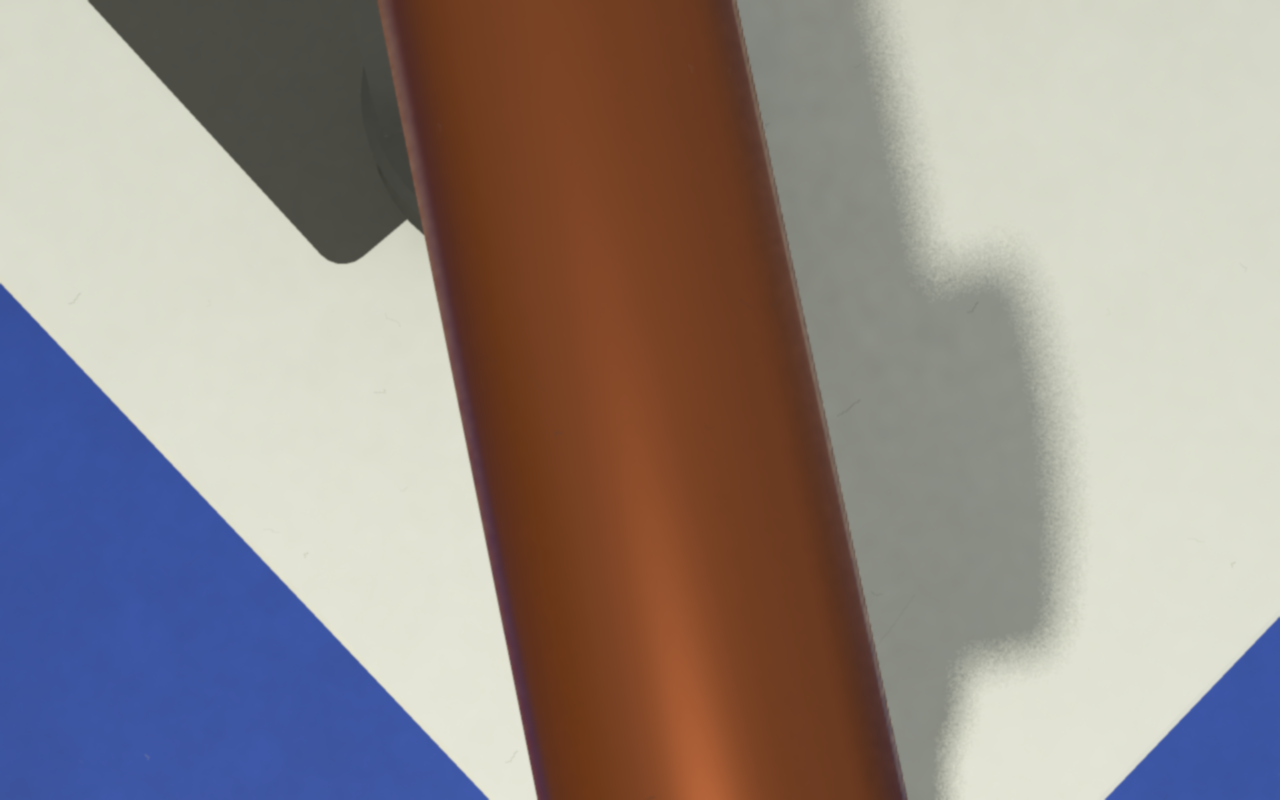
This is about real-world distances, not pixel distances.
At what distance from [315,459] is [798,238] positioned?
0.209 m

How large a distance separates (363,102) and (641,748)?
45.9 centimetres

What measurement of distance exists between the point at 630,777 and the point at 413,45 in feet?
0.524

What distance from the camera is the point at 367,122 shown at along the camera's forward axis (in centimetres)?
83.5

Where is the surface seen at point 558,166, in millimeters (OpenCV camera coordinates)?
(-17, -47, 438)

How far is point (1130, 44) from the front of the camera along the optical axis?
2.879ft

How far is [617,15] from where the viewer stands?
44.2 centimetres

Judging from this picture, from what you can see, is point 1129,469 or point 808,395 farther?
point 1129,469

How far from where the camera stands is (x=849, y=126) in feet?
2.852

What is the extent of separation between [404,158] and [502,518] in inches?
15.77

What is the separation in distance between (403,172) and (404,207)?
17 mm

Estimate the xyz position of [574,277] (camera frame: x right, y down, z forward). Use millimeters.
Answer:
(-13, -25, 437)

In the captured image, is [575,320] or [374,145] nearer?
[575,320]

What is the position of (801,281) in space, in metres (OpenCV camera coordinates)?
(0.064, -0.047, 0.853)

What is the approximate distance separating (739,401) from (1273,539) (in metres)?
0.450

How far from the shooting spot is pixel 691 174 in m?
0.444

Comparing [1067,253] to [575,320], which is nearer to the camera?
[575,320]

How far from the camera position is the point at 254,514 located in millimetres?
831

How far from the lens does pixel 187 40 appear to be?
2.884 feet

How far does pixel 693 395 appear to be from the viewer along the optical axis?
43.5 centimetres

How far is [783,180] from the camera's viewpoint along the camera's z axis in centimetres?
86.4
